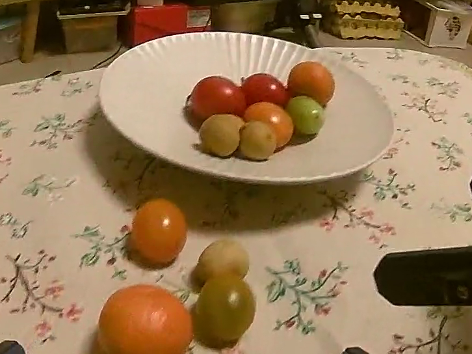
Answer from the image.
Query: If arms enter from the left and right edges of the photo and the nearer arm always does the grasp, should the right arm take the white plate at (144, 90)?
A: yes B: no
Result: B
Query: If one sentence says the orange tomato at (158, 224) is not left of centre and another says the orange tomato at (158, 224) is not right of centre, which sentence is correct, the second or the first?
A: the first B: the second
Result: B
